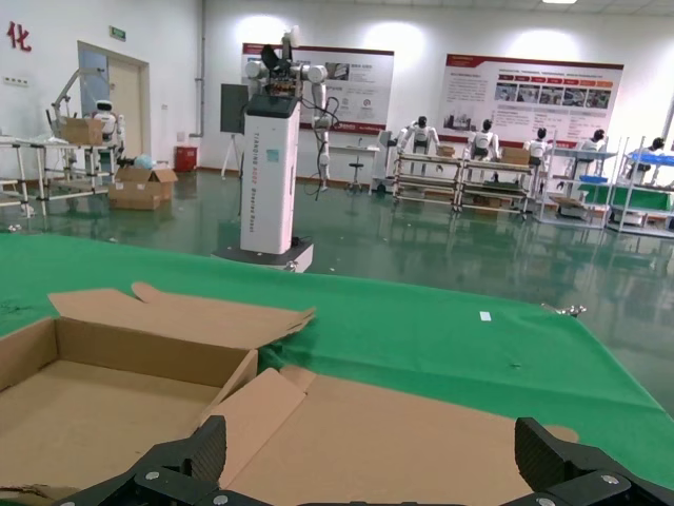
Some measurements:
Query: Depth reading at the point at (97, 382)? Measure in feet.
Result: Estimated at 1.4 feet.
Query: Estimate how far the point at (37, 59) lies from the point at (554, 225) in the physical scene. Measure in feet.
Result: I'd say 22.8 feet.
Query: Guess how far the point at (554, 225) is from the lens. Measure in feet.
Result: Close to 18.9 feet.
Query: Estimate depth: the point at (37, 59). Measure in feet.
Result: Maybe 16.1 feet.
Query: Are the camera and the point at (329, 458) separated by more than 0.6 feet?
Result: Yep
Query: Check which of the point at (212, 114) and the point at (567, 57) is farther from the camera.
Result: The point at (212, 114).
